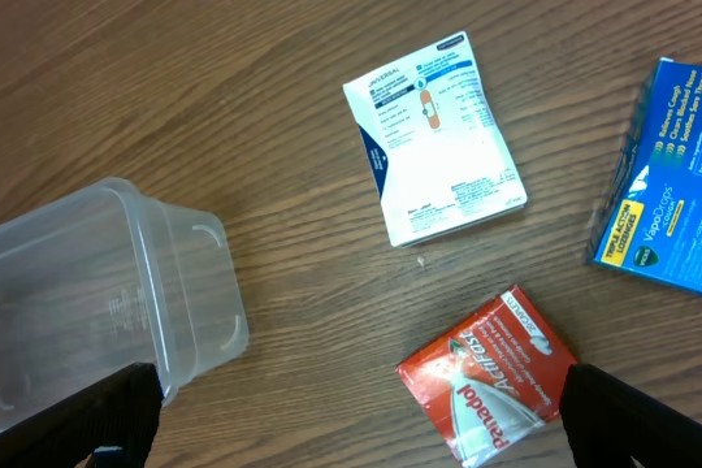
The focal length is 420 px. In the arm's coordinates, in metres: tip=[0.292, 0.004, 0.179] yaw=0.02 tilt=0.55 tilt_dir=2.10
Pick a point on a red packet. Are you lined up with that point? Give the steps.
Red packet: pixel (484, 377)
Where the gripper would land: (439, 298)
Error right in the image ≈ 0.027 m
Error up in the image ≈ -0.040 m
Image right, in the arm's axes = (cos(yaw), sin(yaw)) = (cos(0.02), sin(0.02)) = (1.000, 0.020)
Image up, in the arm's axes = (-sin(yaw), cos(yaw)) = (-0.020, 1.000)
Move = error right × image right + error up × image up = 0.027 × (1.000, 0.020) + (-0.040) × (-0.020, 1.000) = (0.028, -0.039) m
New position = tip + move = (0.292, 0.004) + (0.028, -0.039) = (0.320, -0.035) m
Distance to move = √(0.028² + (-0.039)²) = 0.048 m
Lined up (within 0.02 m)? 0.048 ≥ 0.02, so no
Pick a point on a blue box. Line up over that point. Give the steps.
Blue box: pixel (684, 233)
Where the gripper would land: (439, 298)
Error right in the image ≈ 0.125 m
Error up in the image ≈ 0.041 m
Image right, in the arm's axes = (cos(yaw), sin(yaw)) = (cos(0.02), sin(0.02)) = (1.000, 0.020)
Image up, in the arm's axes = (-sin(yaw), cos(yaw)) = (-0.020, 1.000)
Move = error right × image right + error up × image up = 0.125 × (1.000, 0.020) + 0.041 × (-0.020, 1.000) = (0.124, 0.044) m
New position = tip + move = (0.292, 0.004) + (0.124, 0.044) = (0.416, 0.048) m
Distance to move = √(0.124² + 0.044²) = 0.132 m
Lined up to begin with (within 0.02 m)? 0.132 ≥ 0.02, so no
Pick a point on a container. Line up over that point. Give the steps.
Container: pixel (91, 287)
Where the gripper would land: (439, 298)
Error right in the image ≈ -0.302 m
Error up in the image ≈ -0.002 m
Image right, in the arm's axes = (cos(yaw), sin(yaw)) = (cos(0.02), sin(0.02)) = (1.000, 0.020)
Image up, in the arm's axes = (-sin(yaw), cos(yaw)) = (-0.020, 1.000)
Move = error right × image right + error up × image up = -0.302 × (1.000, 0.020) + (-0.002) × (-0.020, 1.000) = (-0.302, -0.008) m
New position = tip + move = (0.292, 0.004) + (-0.302, -0.008) = (-0.010, -0.004) m
Distance to move = √((-0.302)² + (-0.008)²) = 0.302 m
Lined up to begin with (within 0.02 m)? 0.302 ≥ 0.02, so no
